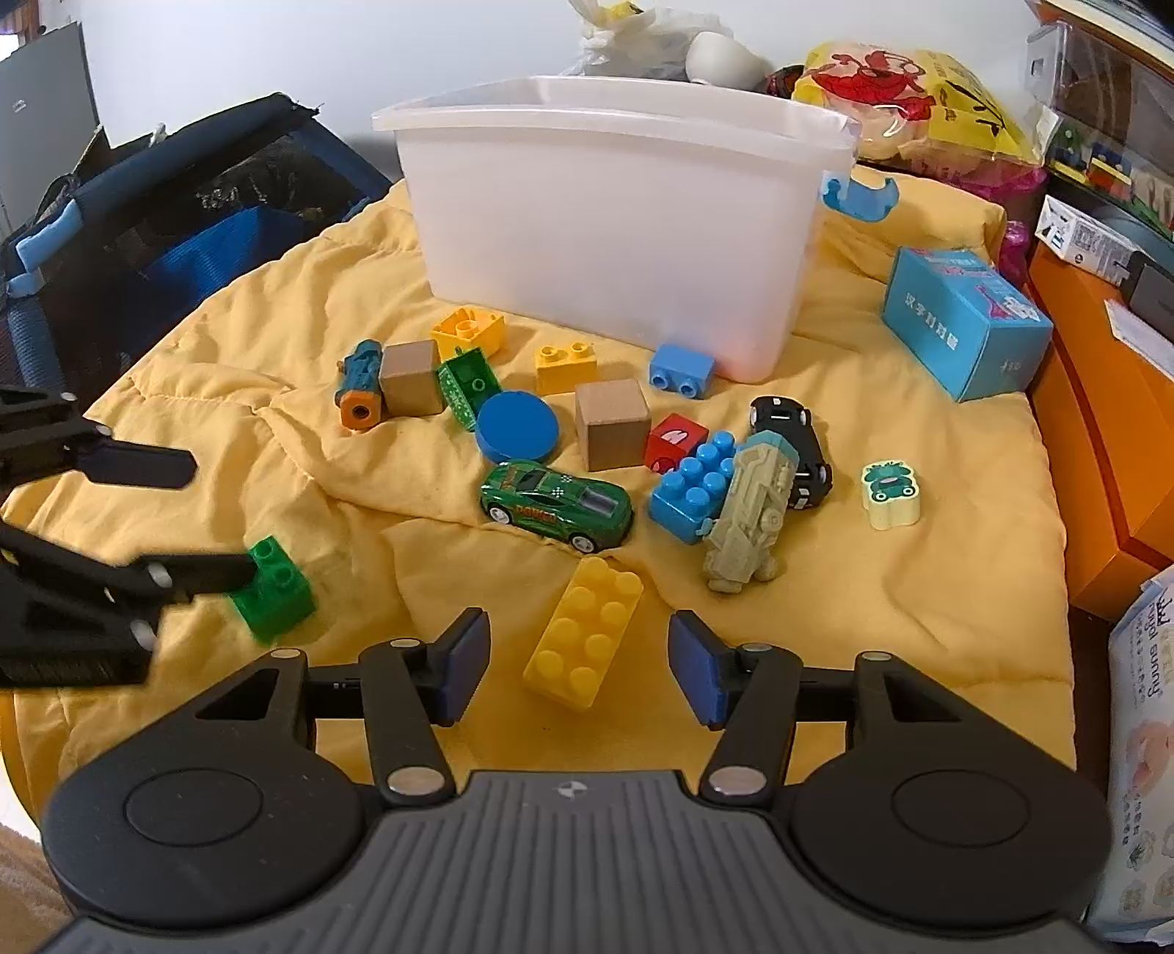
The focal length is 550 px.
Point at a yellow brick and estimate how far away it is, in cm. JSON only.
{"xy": [569, 664], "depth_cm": 17.6}
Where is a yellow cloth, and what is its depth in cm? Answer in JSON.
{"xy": [389, 534], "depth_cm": 22.2}
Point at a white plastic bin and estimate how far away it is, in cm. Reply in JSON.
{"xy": [650, 213], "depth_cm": 24.0}
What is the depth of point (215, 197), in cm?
81.2
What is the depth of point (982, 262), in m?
0.298
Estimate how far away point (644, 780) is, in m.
0.056
